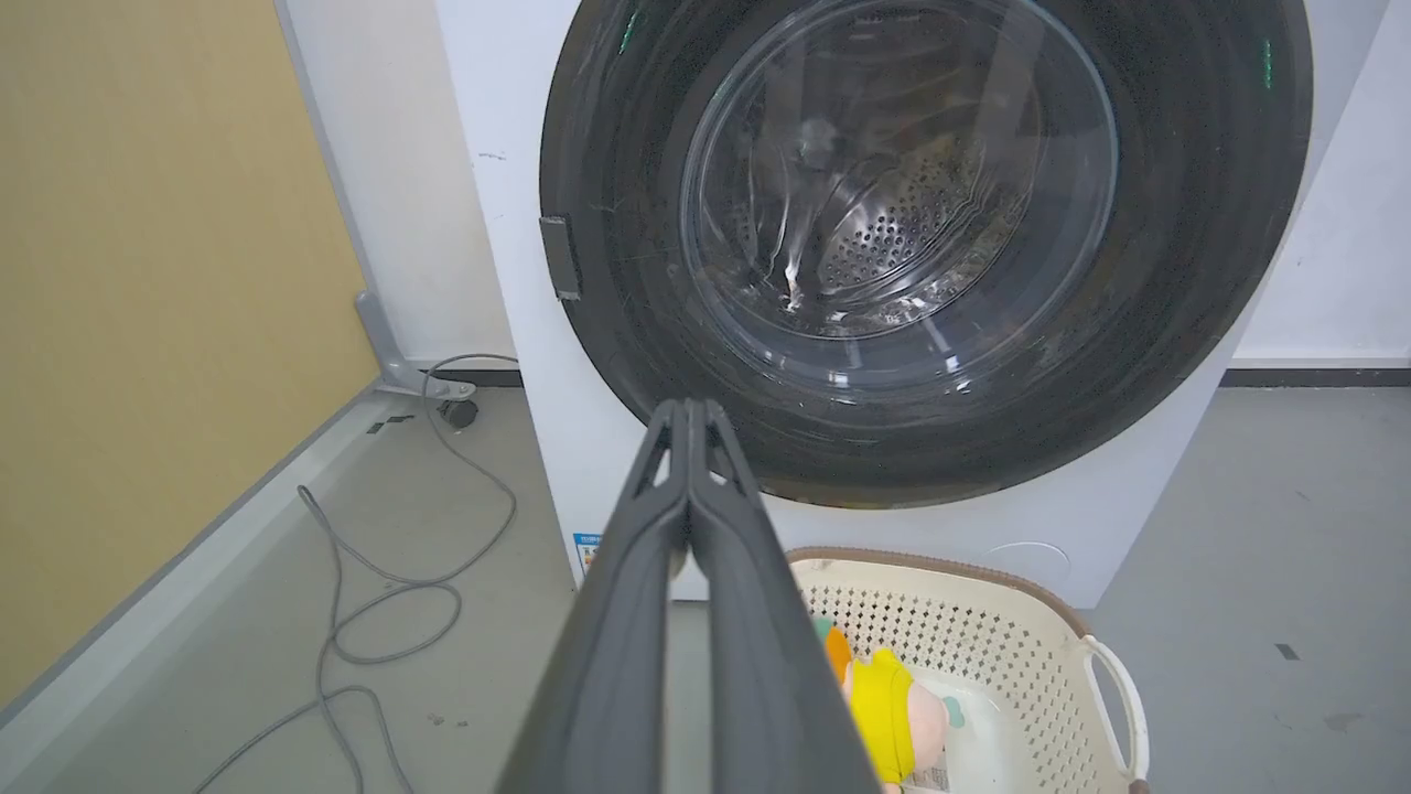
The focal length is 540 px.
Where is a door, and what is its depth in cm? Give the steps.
Location: (1191, 277)
Edges: (546, 254), (1273, 254)
Apparent size = 1273 - 546 = 727 px
Physical size ~ 49.6 cm
Depth = focal length * physical size / apparent size = 540 * 49.6 / 727 = 36.8 cm
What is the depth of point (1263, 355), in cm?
97.4
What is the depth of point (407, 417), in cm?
112.3
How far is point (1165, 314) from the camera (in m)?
0.375
